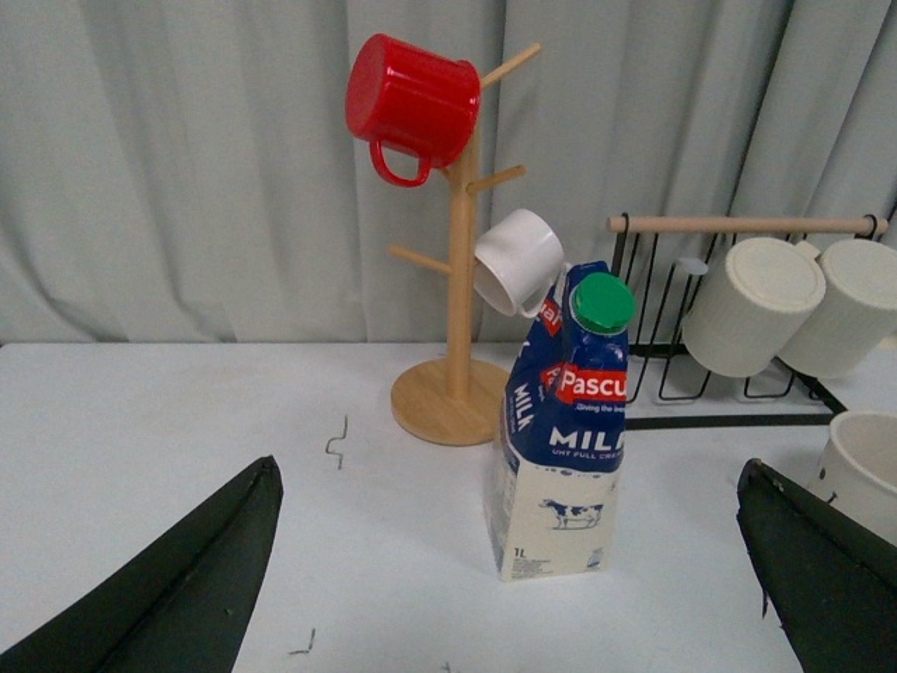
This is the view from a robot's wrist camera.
<question>Exercise: find the lateral displacement from the fingertips to the mug tree. A rough figure will do.</question>
<answer>10 mm left</answer>
<question>How far should I advance the hand so its fingertips are level with the mug tree?
1: 336 mm
2: 578 mm</question>
<answer>1</answer>
<question>In this image, how far are the gripper's fingertips from the milk?
1: 138 mm
2: 207 mm</question>
<answer>2</answer>
